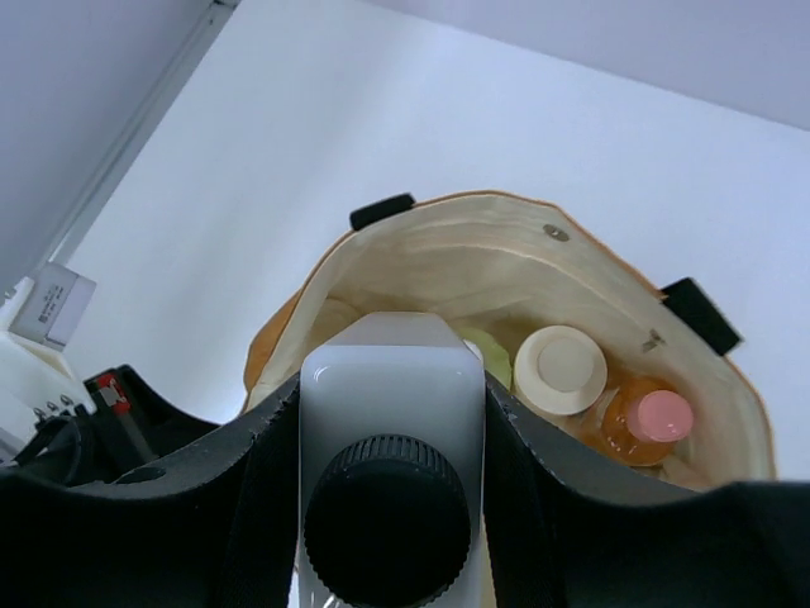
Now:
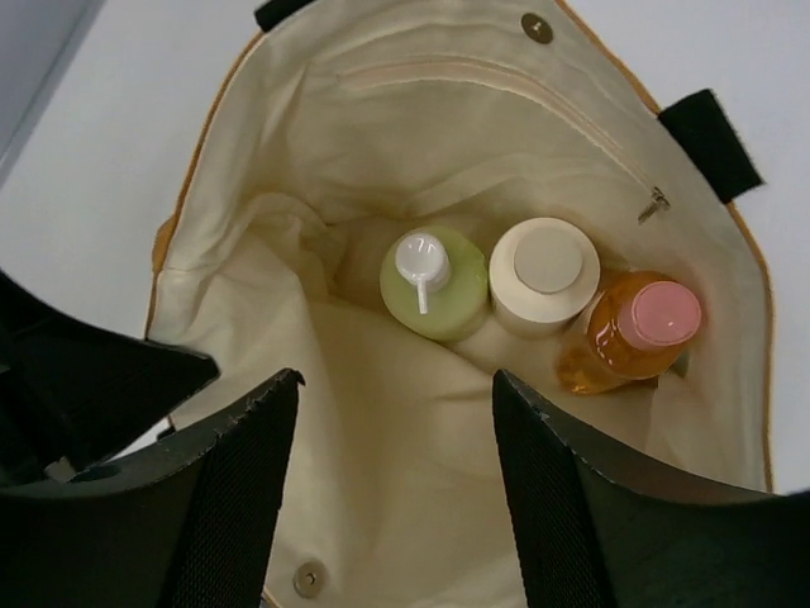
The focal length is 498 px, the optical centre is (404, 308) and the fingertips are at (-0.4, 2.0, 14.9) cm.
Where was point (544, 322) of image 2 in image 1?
[561, 413]
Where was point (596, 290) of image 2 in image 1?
[604, 389]
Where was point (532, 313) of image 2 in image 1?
[551, 406]
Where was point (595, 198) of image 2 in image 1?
[605, 321]
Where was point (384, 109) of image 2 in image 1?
[429, 258]
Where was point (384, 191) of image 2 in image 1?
[417, 300]
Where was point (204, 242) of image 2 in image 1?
[287, 362]
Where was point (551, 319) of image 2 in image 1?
[566, 412]
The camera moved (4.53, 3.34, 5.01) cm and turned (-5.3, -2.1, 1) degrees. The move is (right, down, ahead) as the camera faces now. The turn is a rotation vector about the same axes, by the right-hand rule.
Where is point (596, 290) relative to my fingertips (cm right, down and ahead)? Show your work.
Match in image 1: (604, 389)
Lens distortion: small
Without the rotation = (604, 389) rotated by (5.3, 2.1, -1) degrees = (624, 340)
Parallax in y = 340 - 290 = 50 px
Pixels from centre = 340 - 308 = 32 px
Depth = (focal length * move down - pixels from centre * move ahead) / parallax = (498 * 3.34 - 32 * 5.01) / 50 = (1663.32 - 160.32) / 50 = 1503 / 50 = 30.1 cm
Right of the camera = (x - centre x) * depth / focal length = (596 - 404) * 30.1 / 498 = 11.6 cm
Down from the camera = (y - centre y) * depth / focal length = (290 - 308) * 30.1 / 498 = -1.1 cm
From the fingertips = (right, down, depth) - fingertips = (11.6, -1.1, 30.1) - (-0.4, 2.0, 14.9) = (12.0, -3.1, 15.2) cm
Between the fingers? no
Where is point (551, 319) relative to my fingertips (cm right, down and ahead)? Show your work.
Match in image 1: (566, 412)
Lens distortion: small
Without the rotation = (566, 412) rotated by (5.3, 2.1, -1) degrees = (585, 363)
Parallax in y = 363 - 319 = 44 px
Pixels from centre = 363 - 308 = 55 px
Depth = (focal length * move down - pixels from centre * move ahead) / parallax = (498 * 3.34 - 55 * 5.01) / 44 = (1663.32 - 275.55) / 44 = 1387.77 / 44 = 31.5 cm
Right of the camera = (x - centre x) * depth / focal length = (551 - 404) * 31.5 / 498 = 9.3 cm
Down from the camera = (y - centre y) * depth / focal length = (319 - 308) * 31.5 / 498 = 0.7 cm
From the fingertips = (right, down, depth) - fingertips = (9.3, 0.7, 31.5) - (-0.4, 2.0, 14.9) = (9.7, -1.3, 16.6) cm
Between the fingers? no
